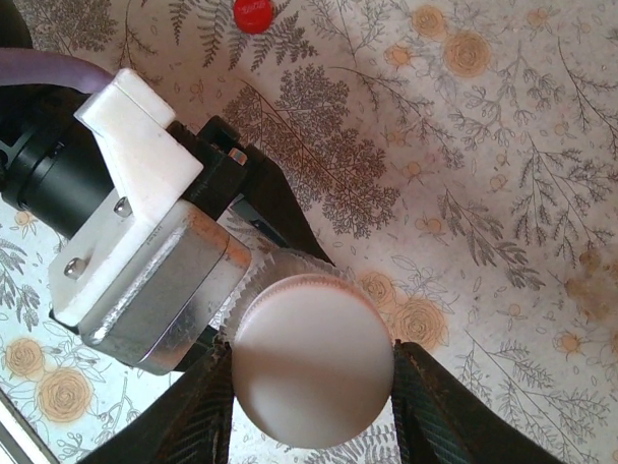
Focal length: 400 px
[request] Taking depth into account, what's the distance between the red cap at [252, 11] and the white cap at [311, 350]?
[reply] 0.293 metres
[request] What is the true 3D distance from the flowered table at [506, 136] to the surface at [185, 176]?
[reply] 0.292 metres
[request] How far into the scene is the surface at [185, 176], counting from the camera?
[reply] 0.100 metres
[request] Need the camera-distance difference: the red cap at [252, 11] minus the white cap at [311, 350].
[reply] 0.212 metres
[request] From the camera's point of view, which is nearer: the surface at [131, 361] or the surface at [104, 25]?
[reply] the surface at [131, 361]
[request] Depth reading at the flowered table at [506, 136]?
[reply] 0.315 metres
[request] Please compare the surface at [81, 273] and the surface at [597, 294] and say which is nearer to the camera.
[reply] the surface at [81, 273]
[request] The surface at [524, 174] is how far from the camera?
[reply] 0.313 metres
